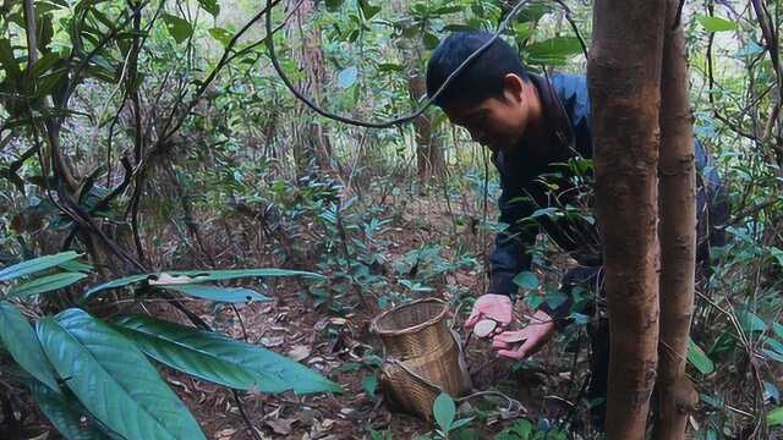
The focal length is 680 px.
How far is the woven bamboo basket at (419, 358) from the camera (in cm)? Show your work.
Endpoints: (402, 304), (430, 420)
True size ≈ 30.2 cm
Size in the image = √((430 − 402)² + (420 − 304)²) = 119 px
Distance from the camera = focal length × true size / size in the image = 680 × 30.2 / 119 = 172.6 cm
